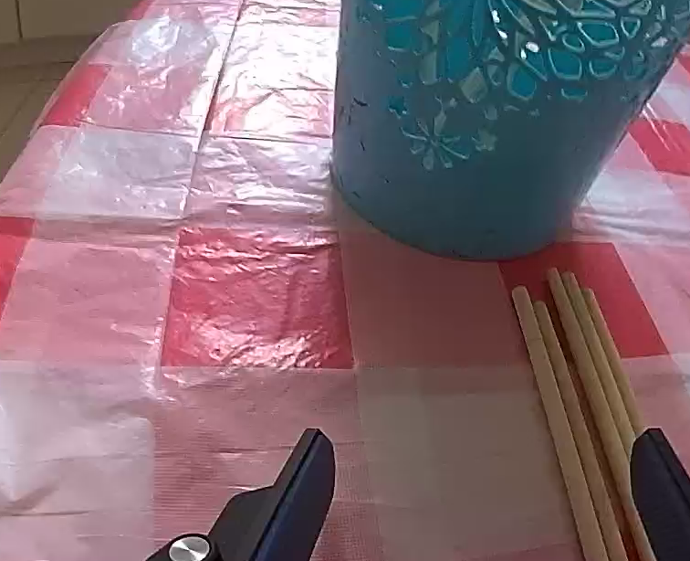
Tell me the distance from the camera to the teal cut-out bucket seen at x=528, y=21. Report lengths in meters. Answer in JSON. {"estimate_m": 0.124}
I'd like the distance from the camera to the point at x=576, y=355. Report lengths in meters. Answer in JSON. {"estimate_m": 0.166}
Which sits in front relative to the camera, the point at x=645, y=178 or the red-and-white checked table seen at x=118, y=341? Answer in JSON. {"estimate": "red-and-white checked table seen at x=118, y=341"}
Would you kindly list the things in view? A teal container, several thin wooden sticks, a checked tablecloth and two dark gripper fingers are in view.
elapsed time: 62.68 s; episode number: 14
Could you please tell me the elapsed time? 62.68 s
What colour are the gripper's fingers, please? Black or dark grey
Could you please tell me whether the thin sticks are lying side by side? Yes, they are.
